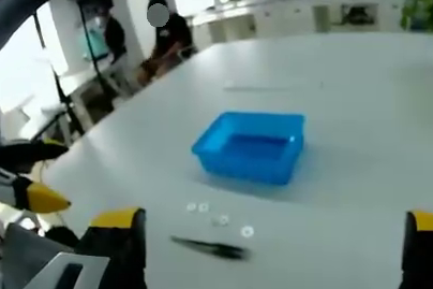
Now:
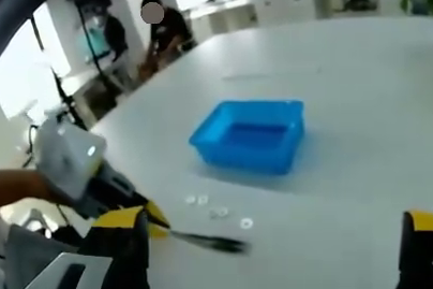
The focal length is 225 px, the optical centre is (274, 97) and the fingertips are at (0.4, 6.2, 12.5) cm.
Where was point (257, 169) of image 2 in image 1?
[258, 179]
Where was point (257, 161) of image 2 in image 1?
[259, 172]
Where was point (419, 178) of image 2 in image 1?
[416, 190]
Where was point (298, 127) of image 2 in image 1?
[299, 140]
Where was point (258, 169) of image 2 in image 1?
[260, 179]
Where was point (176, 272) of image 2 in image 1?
[175, 277]
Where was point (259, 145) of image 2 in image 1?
[261, 156]
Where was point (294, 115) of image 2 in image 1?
[295, 128]
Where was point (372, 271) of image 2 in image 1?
[371, 278]
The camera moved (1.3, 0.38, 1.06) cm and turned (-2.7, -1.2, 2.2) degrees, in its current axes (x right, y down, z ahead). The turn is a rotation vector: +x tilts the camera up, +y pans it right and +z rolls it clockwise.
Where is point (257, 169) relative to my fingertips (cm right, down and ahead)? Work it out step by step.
In image 1: (258, 179)
Lens distortion: small
Without the rotation = (258, 179) rotated by (2.7, 1.2, -2.2) degrees = (266, 168)
Disparity in x = 266 - 257 = 9 px, too small to triangulate
Depth by eye ≈ 33.0 cm
Right of the camera ≈ -2.5 cm
Down from the camera ≈ 10.8 cm
Offset = (right, down, depth) - fingertips = (-2.5, 10.8, 33.0) - (0.4, 6.2, 12.5) = (-2.9, 4.6, 20.5) cm
Between the fingers? no
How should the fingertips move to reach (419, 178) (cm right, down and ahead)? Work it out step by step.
In image 1: (416, 190)
Lens distortion: too large to triangulate
Depth by eye ≈ 24.5 cm
Right of the camera ≈ 19.7 cm
Down from the camera ≈ 10.9 cm
Offset = (right, down, depth) - fingertips = (19.7, 10.9, 24.5) - (0.4, 6.2, 12.5) = (19.3, 4.7, 12.0) cm
Between the fingers? no
